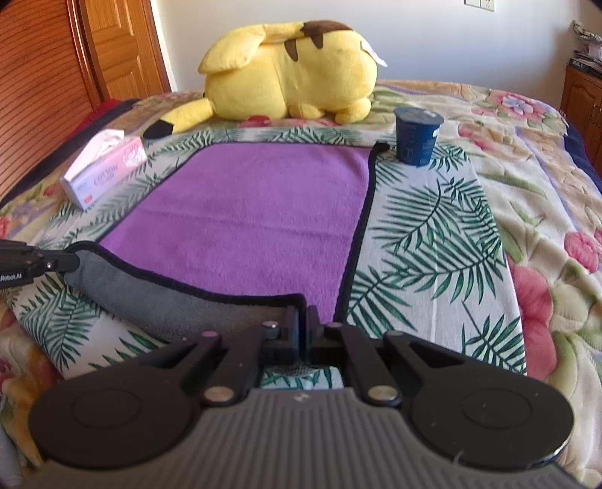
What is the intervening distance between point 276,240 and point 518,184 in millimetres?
376

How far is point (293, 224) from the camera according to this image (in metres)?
0.27

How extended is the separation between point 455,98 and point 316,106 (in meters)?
0.40

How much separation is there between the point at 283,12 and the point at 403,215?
1517 mm

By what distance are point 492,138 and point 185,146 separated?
597mm

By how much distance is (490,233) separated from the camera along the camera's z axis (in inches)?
9.47

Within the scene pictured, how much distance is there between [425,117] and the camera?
0.993 feet

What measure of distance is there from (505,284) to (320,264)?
0.17 metres

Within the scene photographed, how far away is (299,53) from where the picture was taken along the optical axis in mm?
459

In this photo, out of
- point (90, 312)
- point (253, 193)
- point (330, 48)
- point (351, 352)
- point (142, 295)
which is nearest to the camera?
point (351, 352)

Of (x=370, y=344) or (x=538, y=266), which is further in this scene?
(x=538, y=266)

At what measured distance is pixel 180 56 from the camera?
1.42 m

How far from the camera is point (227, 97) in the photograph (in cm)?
50.7

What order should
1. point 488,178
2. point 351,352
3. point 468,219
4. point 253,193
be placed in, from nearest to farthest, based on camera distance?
point 351,352 < point 468,219 < point 253,193 < point 488,178

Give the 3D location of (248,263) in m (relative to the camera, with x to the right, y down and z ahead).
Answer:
(-0.046, 0.014, 0.236)

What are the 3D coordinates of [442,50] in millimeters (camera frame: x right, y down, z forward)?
(724, -1012, 1037)

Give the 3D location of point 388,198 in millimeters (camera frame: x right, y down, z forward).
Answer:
(94, -52, 290)

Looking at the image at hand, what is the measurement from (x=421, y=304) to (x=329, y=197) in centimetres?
15.0

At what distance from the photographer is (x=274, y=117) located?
1.756 ft

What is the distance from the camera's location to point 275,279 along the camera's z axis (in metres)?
0.22

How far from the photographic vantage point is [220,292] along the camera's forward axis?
0.22 meters

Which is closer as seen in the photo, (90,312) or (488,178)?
(90,312)

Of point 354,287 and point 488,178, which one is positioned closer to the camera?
point 354,287
